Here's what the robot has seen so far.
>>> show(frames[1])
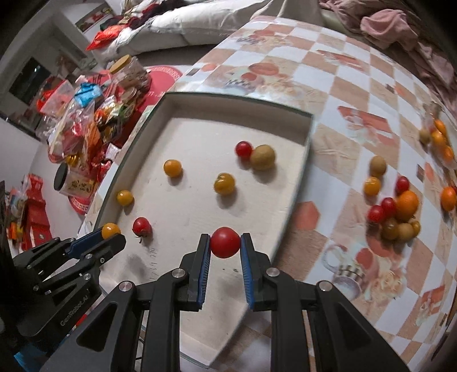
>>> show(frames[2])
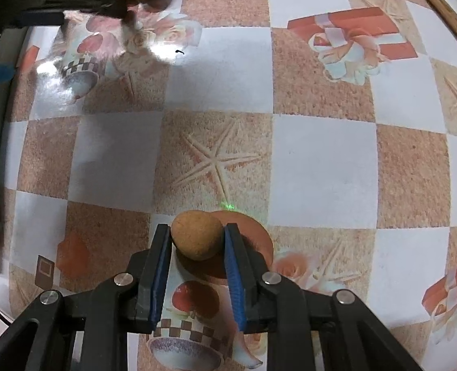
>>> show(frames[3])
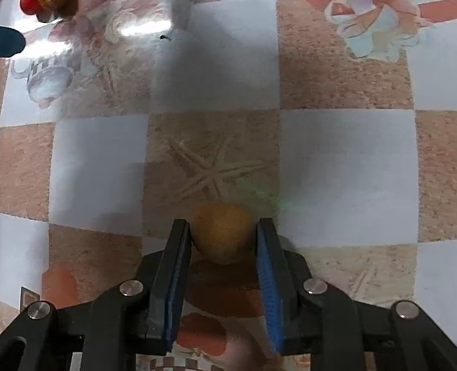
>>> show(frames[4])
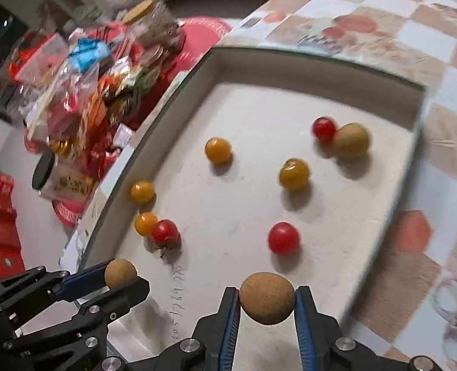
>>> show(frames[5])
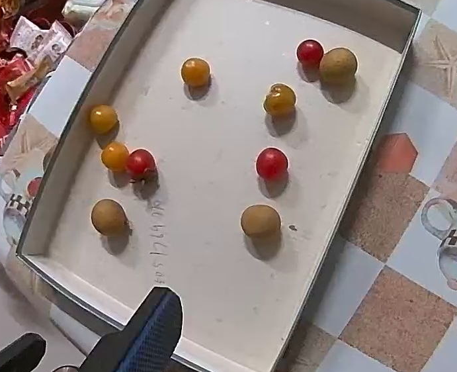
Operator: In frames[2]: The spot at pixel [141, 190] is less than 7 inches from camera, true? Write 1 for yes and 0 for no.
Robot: 1
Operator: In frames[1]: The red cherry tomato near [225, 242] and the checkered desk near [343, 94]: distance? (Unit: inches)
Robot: roughly 10.6 inches
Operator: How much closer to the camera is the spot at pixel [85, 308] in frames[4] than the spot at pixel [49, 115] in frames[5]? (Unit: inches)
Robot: 8.4 inches
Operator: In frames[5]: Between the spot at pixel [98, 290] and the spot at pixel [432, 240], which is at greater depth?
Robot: the spot at pixel [98, 290]
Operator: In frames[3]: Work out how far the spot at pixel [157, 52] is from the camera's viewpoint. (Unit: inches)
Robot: roughly 6.0 inches
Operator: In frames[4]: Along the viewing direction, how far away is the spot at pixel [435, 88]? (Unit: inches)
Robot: roughly 6.8 inches
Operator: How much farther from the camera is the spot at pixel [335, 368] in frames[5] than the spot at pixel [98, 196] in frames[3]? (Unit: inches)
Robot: 4.0 inches
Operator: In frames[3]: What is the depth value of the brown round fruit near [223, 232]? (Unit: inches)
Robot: roughly 4.4 inches
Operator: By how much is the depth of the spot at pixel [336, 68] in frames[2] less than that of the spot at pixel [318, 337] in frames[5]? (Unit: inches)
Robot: 5.1 inches
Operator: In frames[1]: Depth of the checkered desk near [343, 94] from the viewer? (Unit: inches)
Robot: roughly 7.5 inches
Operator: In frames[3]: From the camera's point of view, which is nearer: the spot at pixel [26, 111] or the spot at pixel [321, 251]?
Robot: the spot at pixel [321, 251]
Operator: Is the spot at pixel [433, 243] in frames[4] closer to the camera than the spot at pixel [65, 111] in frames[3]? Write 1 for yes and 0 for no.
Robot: 1
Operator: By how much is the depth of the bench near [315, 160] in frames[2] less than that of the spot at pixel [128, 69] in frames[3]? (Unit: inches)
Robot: 0.9 inches
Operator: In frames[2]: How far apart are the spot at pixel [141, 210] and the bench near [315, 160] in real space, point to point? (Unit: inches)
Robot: roughly 4.1 inches
